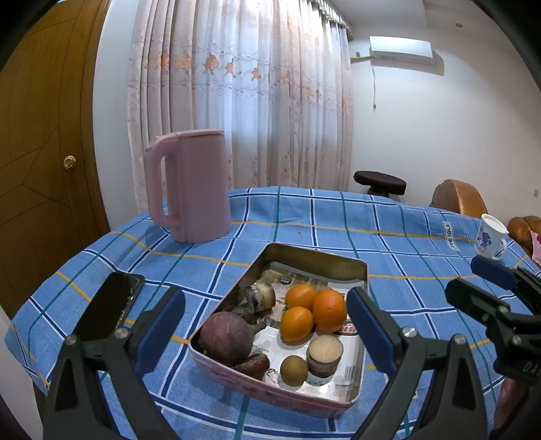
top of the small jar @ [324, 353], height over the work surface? Approximately 3.1 cm
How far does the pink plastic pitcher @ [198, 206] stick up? Approximately 19.6 cm
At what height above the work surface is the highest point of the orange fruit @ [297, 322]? Approximately 3.0 cm
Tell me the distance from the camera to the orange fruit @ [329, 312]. Approximately 19.6 cm
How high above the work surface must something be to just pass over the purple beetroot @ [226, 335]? Approximately 5.8 cm
